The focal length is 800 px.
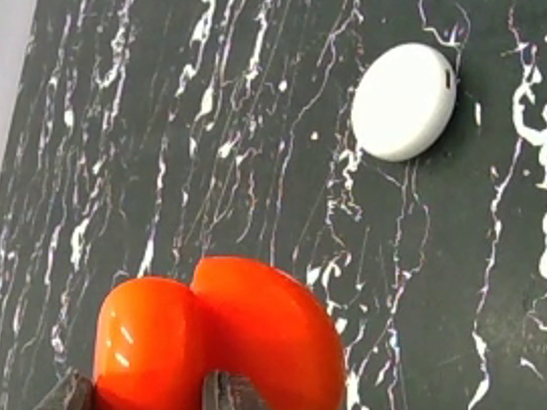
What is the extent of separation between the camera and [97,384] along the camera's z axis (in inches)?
5.37

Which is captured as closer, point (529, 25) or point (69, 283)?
point (529, 25)

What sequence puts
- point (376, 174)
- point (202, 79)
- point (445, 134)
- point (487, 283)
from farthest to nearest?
point (202, 79) > point (376, 174) > point (445, 134) > point (487, 283)

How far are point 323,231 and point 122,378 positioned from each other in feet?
0.854

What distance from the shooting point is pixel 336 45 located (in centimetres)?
41.9

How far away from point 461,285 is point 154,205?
0.894ft

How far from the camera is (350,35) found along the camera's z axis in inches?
16.21

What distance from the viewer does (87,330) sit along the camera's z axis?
57.3cm

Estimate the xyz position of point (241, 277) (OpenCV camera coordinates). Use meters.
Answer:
(-0.007, 0.015, 0.158)

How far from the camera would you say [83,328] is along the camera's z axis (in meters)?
0.581

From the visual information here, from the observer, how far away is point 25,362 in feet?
2.166

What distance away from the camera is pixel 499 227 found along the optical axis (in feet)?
1.007

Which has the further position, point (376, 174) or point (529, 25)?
point (376, 174)

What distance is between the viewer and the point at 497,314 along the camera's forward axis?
297 mm

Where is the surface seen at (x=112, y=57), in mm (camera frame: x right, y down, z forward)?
(-134, -120, 663)

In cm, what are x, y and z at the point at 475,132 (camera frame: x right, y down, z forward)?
(7.9, -2.8, 32.9)

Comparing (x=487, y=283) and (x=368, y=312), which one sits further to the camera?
(x=368, y=312)

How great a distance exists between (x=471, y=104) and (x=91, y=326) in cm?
34.3

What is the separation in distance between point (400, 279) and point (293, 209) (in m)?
0.090

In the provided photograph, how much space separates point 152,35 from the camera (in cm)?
60.8

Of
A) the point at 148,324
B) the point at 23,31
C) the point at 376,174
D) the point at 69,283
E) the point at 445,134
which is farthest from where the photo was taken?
the point at 23,31

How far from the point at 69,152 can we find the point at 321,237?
369 mm

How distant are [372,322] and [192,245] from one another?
0.552 feet
